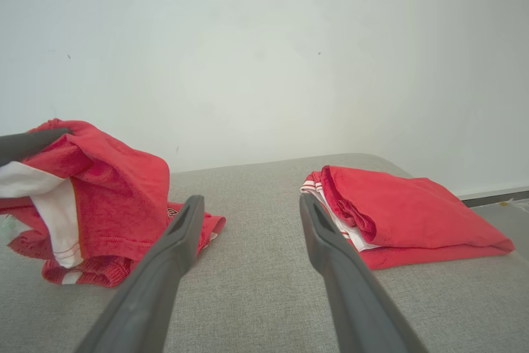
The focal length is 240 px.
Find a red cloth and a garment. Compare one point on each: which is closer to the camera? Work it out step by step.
Red cloth: pixel (411, 218), depth ≈ 27.9 cm
Garment: pixel (82, 194), depth ≈ 20.9 cm
Depths: 20.9 < 27.9
Closer: garment
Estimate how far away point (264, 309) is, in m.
0.232
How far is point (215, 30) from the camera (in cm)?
52.2
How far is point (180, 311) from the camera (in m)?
0.233
